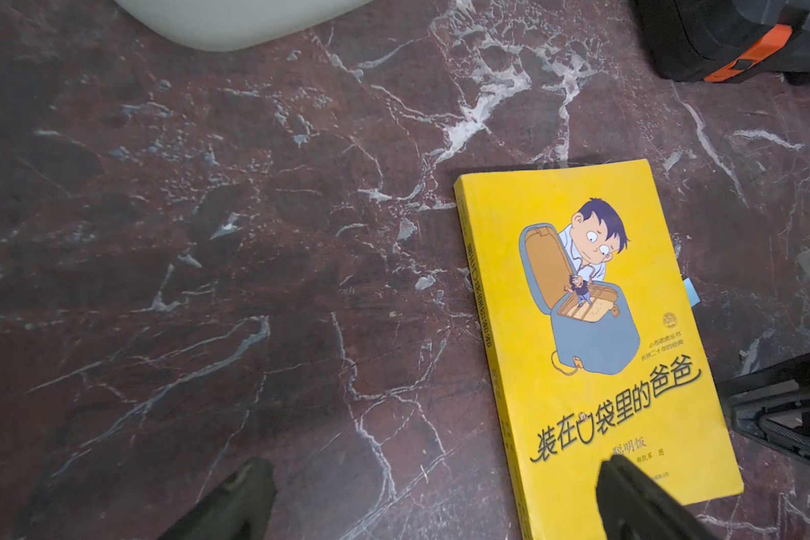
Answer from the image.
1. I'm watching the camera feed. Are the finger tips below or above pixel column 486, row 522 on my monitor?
In the image, the finger tips are above pixel column 486, row 522.
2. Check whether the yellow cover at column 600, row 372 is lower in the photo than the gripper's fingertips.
No.
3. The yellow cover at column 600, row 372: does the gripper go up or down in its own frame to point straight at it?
Move the gripper down.
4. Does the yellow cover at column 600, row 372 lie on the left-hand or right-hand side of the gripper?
Should be right.
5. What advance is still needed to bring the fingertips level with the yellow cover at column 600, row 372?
Approx. 0.100 m.
